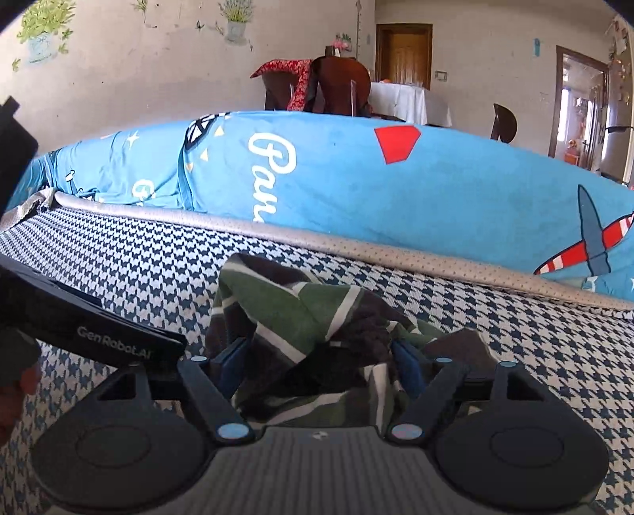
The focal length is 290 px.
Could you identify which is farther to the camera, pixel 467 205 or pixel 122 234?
pixel 122 234

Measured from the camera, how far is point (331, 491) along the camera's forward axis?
0.132 feet

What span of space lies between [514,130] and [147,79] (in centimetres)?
257.9

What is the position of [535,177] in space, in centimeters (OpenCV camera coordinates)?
(27.3, -12.3, 28.4)

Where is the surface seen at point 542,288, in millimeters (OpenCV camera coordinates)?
(275, 16, 288)

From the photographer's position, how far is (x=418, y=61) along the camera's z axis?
3088 millimetres

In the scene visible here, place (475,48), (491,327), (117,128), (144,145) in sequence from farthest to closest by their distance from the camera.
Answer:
(475,48) > (117,128) > (144,145) > (491,327)

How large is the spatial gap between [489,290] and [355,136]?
25.5cm

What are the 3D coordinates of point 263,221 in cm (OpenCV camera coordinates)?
(-8.2, -7.9, 42.3)

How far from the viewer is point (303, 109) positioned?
135.8 cm

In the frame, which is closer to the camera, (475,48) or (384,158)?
(384,158)

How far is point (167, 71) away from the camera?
114.3 cm

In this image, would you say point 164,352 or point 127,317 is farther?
point 127,317

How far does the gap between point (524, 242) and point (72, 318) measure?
421 millimetres

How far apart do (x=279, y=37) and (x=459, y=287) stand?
219.5cm

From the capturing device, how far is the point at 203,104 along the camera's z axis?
1404mm

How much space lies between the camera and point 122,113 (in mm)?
1061

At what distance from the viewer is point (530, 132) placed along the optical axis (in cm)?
260.5

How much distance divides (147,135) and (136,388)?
0.591m

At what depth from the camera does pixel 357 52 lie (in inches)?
91.67

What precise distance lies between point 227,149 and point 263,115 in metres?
0.077

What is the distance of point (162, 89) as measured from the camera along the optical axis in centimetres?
117.9

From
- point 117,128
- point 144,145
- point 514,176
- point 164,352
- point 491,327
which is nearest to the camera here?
point 164,352
